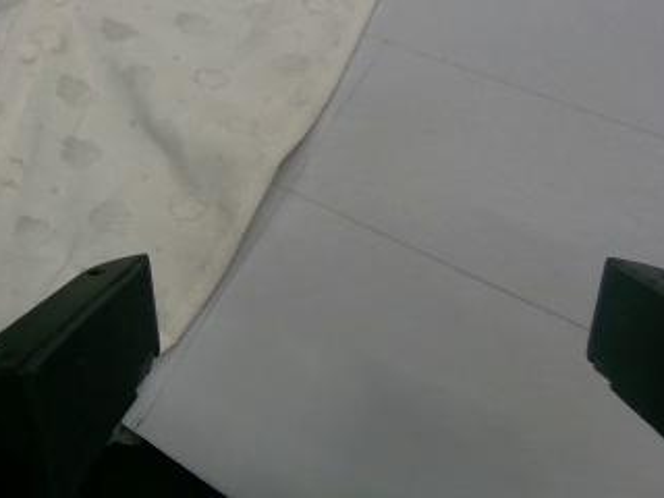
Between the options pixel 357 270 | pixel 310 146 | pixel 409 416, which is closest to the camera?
pixel 409 416

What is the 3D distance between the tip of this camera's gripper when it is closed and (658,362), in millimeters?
61

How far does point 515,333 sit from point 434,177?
2.73 inches

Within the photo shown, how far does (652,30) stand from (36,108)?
0.29m

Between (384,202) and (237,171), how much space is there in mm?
61

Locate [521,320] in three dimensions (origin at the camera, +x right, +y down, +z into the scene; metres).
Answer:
(0.069, 0.026, 0.164)

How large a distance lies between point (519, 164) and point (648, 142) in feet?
0.18

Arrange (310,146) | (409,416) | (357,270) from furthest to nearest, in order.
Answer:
(310,146)
(357,270)
(409,416)

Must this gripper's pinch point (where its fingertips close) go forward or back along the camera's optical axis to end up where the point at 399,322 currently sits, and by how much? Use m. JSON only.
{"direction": "forward", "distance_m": 0.054}

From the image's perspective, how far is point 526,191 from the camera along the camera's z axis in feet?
0.60

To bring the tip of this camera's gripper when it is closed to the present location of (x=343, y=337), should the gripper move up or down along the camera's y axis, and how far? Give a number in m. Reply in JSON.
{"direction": "down", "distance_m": 0.026}

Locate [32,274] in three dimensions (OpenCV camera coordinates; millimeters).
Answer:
(-120, 10, 179)

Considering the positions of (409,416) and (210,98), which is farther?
(210,98)

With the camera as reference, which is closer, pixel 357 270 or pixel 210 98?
pixel 357 270

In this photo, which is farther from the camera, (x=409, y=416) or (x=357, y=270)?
(x=357, y=270)

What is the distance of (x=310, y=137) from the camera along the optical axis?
0.652 feet

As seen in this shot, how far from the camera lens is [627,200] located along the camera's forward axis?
0.18 m

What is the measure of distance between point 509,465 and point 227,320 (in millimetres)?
110

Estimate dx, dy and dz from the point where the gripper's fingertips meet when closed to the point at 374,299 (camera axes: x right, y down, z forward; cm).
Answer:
(0.8, 1.3, 5.8)

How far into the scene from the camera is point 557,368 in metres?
0.16

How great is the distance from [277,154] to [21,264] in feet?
0.37

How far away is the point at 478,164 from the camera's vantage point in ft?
0.62

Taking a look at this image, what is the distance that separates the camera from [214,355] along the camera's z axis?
0.17m

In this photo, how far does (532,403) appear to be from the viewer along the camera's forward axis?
0.503 ft

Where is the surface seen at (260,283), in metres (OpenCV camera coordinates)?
(-0.028, 0.013, 0.175)

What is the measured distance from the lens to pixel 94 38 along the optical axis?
0.22m

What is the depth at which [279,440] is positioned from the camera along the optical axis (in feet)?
0.51
